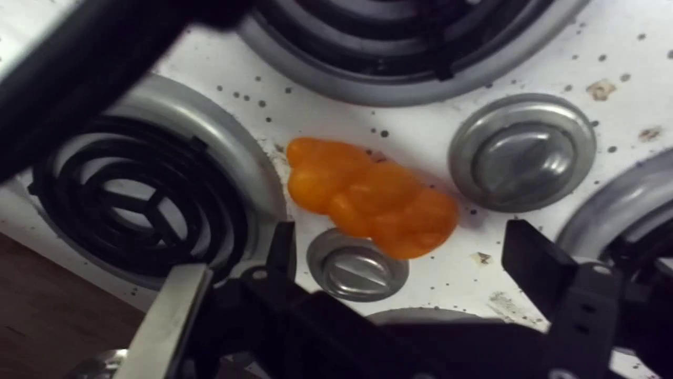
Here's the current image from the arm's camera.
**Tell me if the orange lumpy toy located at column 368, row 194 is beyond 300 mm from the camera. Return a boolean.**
False

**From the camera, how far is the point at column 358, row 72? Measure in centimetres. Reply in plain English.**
Relative to the camera, the point at column 358, row 72 sits at a depth of 13.0 cm.

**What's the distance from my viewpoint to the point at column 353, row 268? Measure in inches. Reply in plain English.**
Measured from the camera, the point at column 353, row 268 is 7.7 in away.

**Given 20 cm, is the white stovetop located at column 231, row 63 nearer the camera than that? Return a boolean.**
True

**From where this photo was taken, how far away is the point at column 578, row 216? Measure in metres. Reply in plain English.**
Measured from the camera, the point at column 578, row 216 is 0.169 m away.

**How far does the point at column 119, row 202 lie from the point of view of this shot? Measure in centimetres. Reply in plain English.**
Relative to the camera, the point at column 119, row 202 sits at a depth of 19.1 cm.

